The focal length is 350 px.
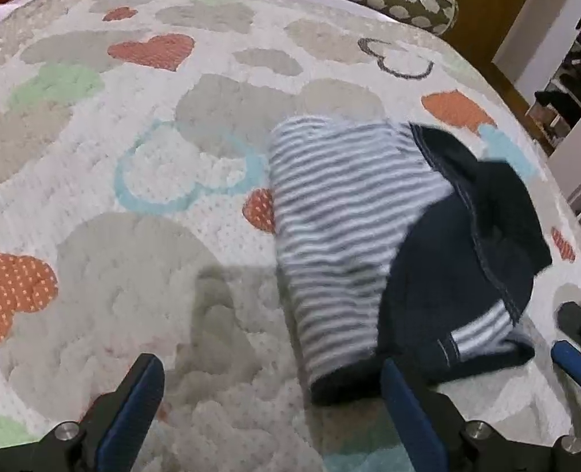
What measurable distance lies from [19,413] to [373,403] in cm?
16.8

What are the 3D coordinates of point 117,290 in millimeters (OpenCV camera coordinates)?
(-84, 25, 156)

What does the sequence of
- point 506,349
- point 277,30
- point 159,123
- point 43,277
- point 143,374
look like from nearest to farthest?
point 143,374 < point 43,277 < point 506,349 < point 159,123 < point 277,30

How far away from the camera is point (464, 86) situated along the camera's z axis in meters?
0.434

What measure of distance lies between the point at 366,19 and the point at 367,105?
0.350m

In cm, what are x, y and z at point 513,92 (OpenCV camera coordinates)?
(180.9, -119.5, 226.7)

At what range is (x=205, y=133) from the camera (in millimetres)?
239

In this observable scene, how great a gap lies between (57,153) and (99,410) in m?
0.195

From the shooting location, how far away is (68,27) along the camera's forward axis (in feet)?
1.038

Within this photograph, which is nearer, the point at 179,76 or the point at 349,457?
the point at 349,457

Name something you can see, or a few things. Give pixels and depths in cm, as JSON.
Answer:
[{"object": "pants", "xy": [396, 246], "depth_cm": 17.0}, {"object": "quilted heart-pattern bedspread", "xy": [75, 235], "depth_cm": 16.6}]

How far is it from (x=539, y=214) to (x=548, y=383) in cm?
19.4

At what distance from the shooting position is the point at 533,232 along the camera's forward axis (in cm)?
17.7

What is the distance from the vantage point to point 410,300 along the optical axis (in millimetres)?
156

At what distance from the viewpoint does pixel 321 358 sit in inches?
5.77

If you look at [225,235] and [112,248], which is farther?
[225,235]

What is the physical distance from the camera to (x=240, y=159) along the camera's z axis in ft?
0.752

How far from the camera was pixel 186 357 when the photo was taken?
0.146 metres
